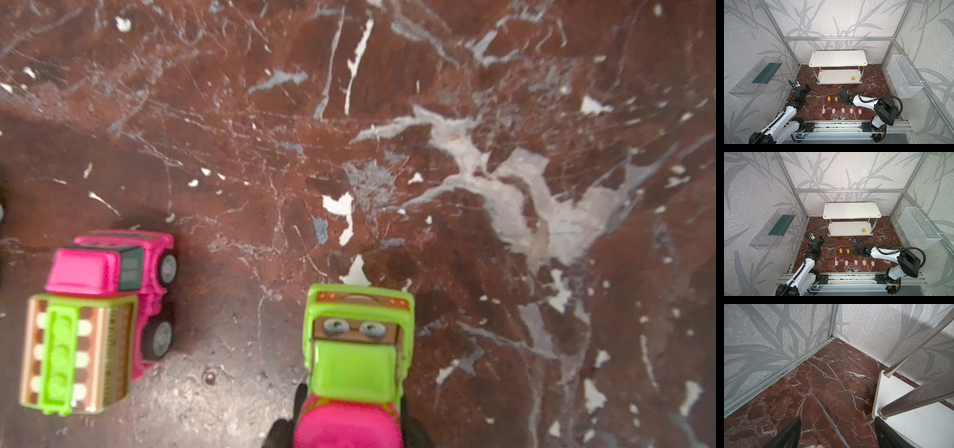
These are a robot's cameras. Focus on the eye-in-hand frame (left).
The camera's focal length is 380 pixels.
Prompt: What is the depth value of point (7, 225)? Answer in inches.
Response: Estimated at 5.6 inches.

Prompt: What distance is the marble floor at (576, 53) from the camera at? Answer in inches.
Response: I'd say 5.1 inches.

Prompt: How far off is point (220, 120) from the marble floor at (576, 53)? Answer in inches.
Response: roughly 4.9 inches

